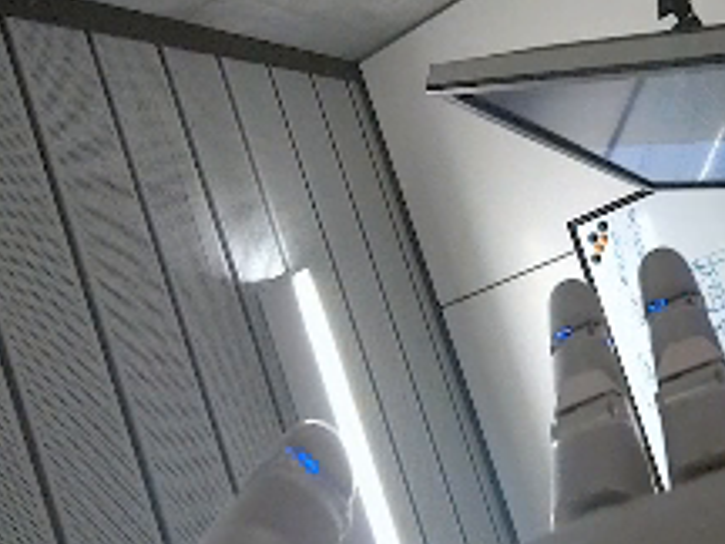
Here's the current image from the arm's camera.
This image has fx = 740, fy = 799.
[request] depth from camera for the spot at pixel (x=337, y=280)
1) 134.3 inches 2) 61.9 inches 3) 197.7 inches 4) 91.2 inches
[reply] 4
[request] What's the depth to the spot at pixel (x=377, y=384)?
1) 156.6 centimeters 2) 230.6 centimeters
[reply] 2
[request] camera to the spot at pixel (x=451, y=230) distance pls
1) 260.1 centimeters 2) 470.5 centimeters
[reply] 1
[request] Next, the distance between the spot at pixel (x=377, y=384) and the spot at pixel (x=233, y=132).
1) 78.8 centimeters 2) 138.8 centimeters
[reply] 1
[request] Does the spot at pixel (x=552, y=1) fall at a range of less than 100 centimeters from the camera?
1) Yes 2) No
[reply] 2
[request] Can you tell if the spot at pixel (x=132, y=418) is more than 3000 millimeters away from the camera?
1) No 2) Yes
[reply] 1
